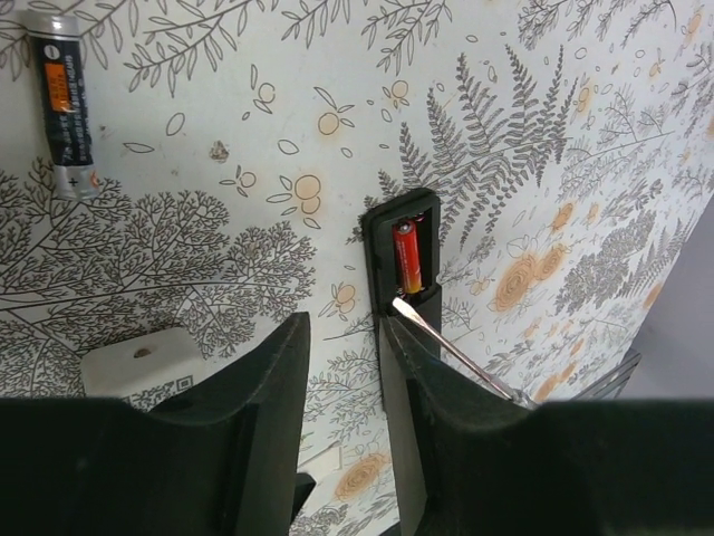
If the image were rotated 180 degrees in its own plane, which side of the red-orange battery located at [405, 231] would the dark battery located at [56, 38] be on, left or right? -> right
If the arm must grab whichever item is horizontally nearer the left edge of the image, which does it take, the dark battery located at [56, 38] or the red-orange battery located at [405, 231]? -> the dark battery
